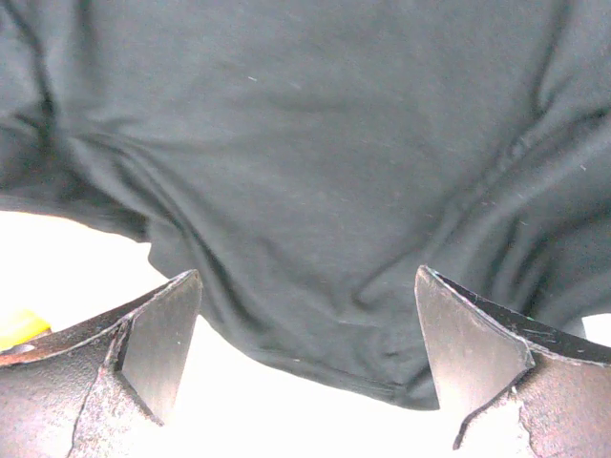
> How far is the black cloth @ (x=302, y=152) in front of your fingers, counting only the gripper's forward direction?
11.6 centimetres in the pointing direction.
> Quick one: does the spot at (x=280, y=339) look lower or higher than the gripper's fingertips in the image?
In the image, the spot at (x=280, y=339) appears lower than the gripper's fingertips.
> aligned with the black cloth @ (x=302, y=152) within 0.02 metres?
No
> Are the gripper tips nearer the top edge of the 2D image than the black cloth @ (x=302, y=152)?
No.
